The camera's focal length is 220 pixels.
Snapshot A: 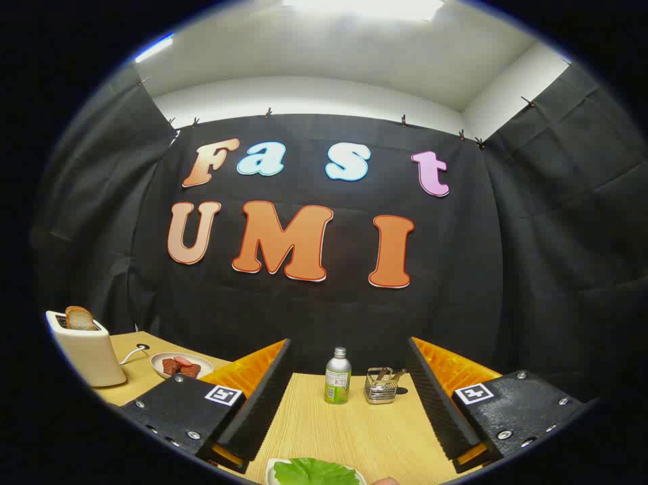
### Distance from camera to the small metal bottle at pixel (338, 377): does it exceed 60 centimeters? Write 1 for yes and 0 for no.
0

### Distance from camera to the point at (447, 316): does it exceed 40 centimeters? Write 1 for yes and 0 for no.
1

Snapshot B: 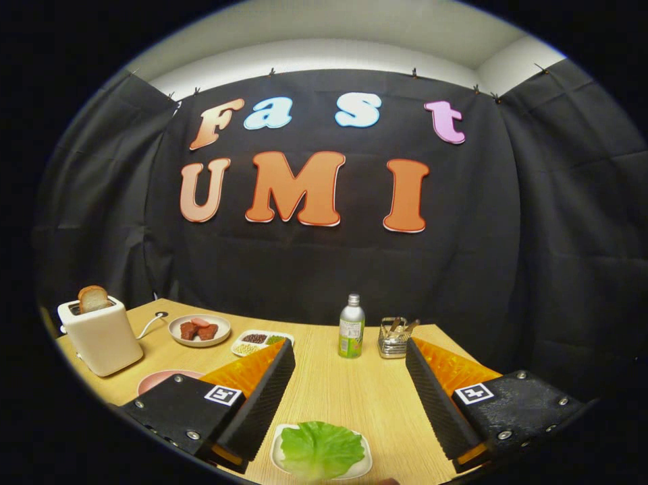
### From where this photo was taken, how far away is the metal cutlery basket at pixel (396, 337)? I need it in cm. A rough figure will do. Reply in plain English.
The camera sees the metal cutlery basket at pixel (396, 337) at a depth of 49 centimeters.

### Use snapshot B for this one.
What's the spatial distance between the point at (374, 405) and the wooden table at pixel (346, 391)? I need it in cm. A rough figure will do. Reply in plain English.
A straight line from the point at (374, 405) to the wooden table at pixel (346, 391) would be 7 centimeters long.

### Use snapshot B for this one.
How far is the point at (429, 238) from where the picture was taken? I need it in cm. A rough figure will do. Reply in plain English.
The point at (429, 238) is at a depth of 79 centimeters.

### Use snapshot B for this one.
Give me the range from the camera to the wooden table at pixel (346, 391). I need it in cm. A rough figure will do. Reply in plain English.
The wooden table at pixel (346, 391) is at a depth of 35 centimeters.

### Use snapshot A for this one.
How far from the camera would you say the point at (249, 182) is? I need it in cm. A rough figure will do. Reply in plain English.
The distance between the lens and the point at (249, 182) is 97 centimeters.

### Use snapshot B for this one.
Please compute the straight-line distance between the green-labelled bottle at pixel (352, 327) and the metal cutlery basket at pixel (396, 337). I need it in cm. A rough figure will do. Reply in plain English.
The distance from the green-labelled bottle at pixel (352, 327) to the metal cutlery basket at pixel (396, 337) is 12 centimeters.

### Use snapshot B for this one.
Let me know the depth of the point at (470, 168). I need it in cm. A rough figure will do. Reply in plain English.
From the lens, the point at (470, 168) is about 76 centimeters away.

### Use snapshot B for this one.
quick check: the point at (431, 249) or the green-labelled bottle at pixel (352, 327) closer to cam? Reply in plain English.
Of the two, the point at (431, 249) and the green-labelled bottle at pixel (352, 327), the one nearest the camera is the green-labelled bottle at pixel (352, 327).

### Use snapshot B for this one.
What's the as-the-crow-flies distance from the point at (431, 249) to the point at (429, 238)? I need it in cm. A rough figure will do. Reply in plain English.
A straight line from the point at (431, 249) to the point at (429, 238) would be 5 centimeters long.

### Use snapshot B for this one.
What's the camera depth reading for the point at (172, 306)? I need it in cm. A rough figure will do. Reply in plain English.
From where the picture was taken, the point at (172, 306) is about 75 centimeters away.

